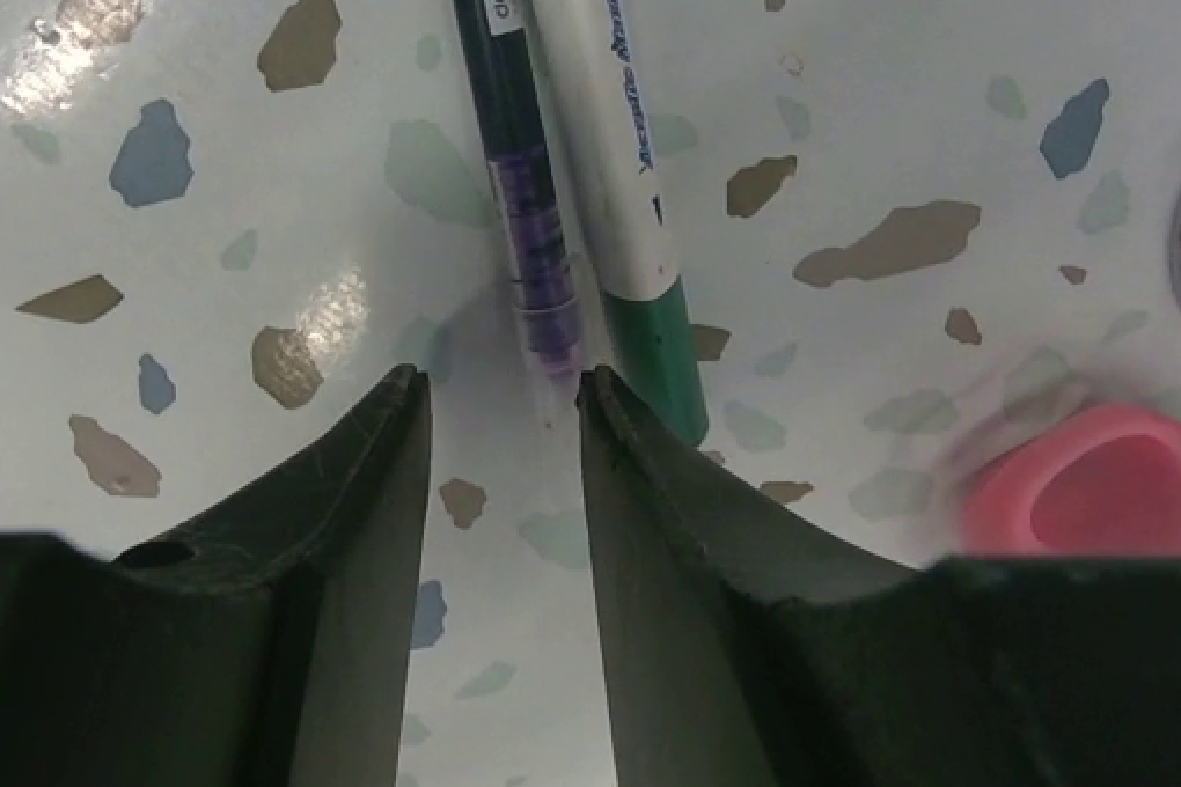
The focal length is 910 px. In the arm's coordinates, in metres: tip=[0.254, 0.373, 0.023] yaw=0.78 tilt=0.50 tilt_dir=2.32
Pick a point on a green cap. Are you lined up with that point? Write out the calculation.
Green cap: pixel (658, 362)
Where the gripper would land: (500, 354)
Gap right in the image ~ 0.026 m
Gap up in the image ~ 0.002 m
Image right, in the arm's axes = (cos(yaw), sin(yaw)) = (cos(0.78), sin(0.78)) = (0.711, 0.703)
Image up, in the arm's axes = (-sin(yaw), cos(yaw)) = (-0.703, 0.711)
Move = gap right * image right + gap up * image up = 0.026 * (0.711, 0.703) + 0.002 * (-0.703, 0.711) = (0.017, 0.020) m
Target = tip + move = (0.254, 0.373) + (0.017, 0.020) = (0.271, 0.393) m
Length of the move = sqrt(0.017**2 + 0.020**2) = 0.026 m
Lined up (within 0.02 m)? 0.026 >= 0.02, so no
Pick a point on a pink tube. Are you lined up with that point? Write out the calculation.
Pink tube: pixel (1105, 487)
Where the gripper would land: (500, 354)
Gap right in the image ~ 0.094 m
Gap up in the image ~ -0.012 m
Image right, in the arm's axes = (cos(yaw), sin(yaw)) = (cos(0.78), sin(0.78)) = (0.711, 0.703)
Image up, in the arm's axes = (-sin(yaw), cos(yaw)) = (-0.703, 0.711)
Move = gap right * image right + gap up * image up = 0.094 * (0.711, 0.703) + (-0.012) * (-0.703, 0.711) = (0.075, 0.058) m
Target = tip + move = (0.254, 0.373) + (0.075, 0.058) = (0.329, 0.431) m
Length of the move = sqrt(0.075**2 + 0.058**2) = 0.095 m
Lined up (within 0.02 m)? 0.095 >= 0.02, so no
